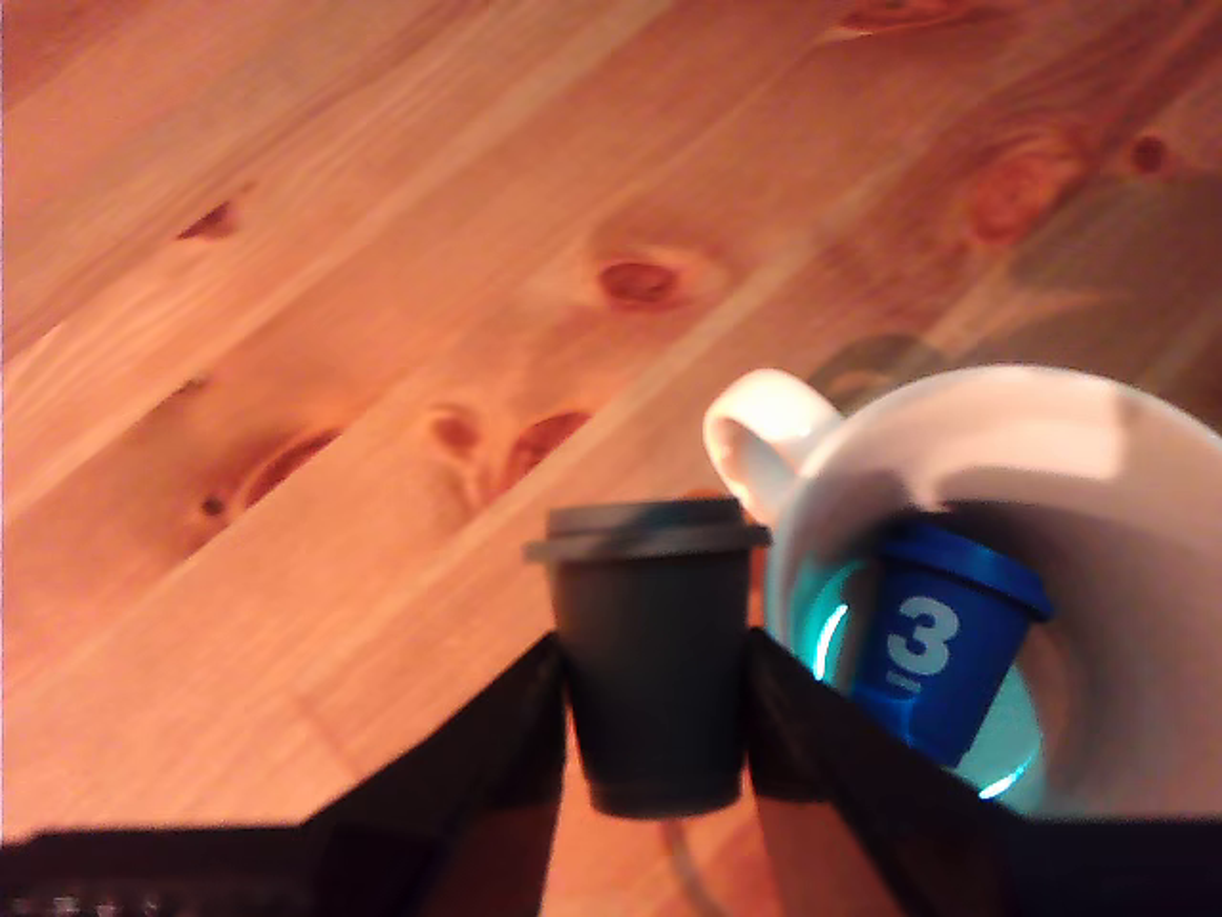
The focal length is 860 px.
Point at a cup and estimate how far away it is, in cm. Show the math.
Location: (652, 577)
Edge pixels: (645, 503), (662, 816)
Apparent size = sqrt((662 - 645)**2 + (816 - 503)**2) = 313 px
Physical size ~ 4.2 cm
Distance from the camera = focal length * physical size / apparent size = 860 * 4.2 / 313 = 11.5 cm
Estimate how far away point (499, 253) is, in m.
0.259
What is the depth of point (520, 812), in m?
0.095
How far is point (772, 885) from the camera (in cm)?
19.0
